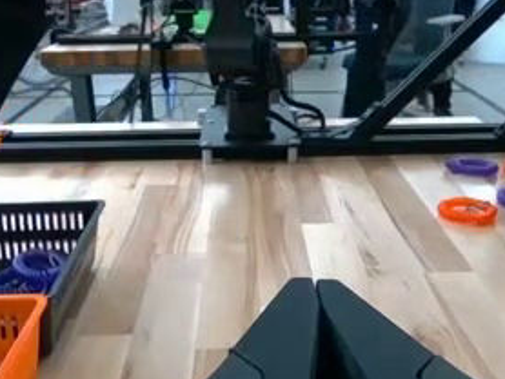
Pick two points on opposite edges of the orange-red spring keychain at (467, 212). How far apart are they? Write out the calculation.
True span ~ 5.5 cm
Endpoints: (438, 212), (496, 212)
Span in the image = 496 - 438 = 58 px
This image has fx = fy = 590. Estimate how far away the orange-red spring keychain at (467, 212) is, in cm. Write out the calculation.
Distance from the camera = focal length * true span / span in the image = 590 * 5.5 / 58 = 55.9 cm
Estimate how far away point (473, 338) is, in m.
0.398
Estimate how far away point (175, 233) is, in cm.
55.4
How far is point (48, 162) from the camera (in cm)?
75.3
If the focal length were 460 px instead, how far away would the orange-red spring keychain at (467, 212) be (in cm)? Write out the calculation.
Distance from the camera = focal length * true span / span in the image = 460 * 5.5 / 58 = 43.6 cm
